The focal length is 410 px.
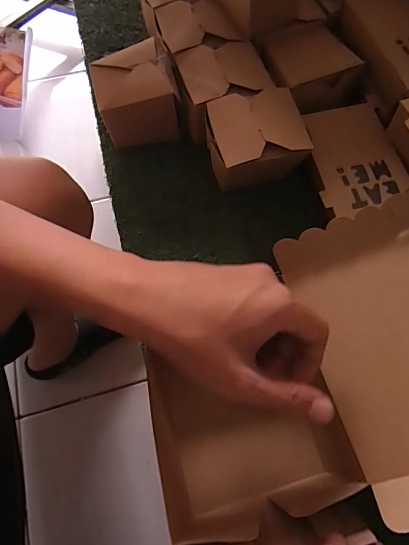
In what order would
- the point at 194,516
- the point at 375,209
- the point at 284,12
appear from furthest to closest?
1. the point at 284,12
2. the point at 194,516
3. the point at 375,209

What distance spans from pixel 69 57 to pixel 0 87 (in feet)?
0.850

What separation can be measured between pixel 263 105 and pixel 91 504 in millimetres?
696

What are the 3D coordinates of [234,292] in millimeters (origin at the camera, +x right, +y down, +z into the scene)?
(19, 9, 284)

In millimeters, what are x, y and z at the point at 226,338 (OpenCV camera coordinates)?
(13, 37, 275)

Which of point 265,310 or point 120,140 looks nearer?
point 265,310

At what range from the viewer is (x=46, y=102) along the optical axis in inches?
42.74

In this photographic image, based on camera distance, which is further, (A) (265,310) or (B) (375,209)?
(B) (375,209)

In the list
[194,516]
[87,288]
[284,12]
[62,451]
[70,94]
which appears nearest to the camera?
[87,288]

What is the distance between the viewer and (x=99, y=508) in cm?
75.9

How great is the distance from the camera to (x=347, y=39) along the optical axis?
1.455ft

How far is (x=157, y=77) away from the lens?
401mm

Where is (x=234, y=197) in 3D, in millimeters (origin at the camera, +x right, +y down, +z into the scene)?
(33, -94, 473)

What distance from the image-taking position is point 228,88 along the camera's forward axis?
1.372 ft

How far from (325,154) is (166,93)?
0.188 m

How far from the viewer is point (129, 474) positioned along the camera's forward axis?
780 mm

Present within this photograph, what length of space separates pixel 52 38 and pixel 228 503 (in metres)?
1.183

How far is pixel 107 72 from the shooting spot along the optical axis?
0.409m

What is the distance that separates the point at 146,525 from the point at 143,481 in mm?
59

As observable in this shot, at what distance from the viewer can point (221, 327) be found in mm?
274

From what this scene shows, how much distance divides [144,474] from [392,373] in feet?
1.860

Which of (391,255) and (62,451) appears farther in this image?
(62,451)

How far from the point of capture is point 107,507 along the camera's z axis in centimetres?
76.0
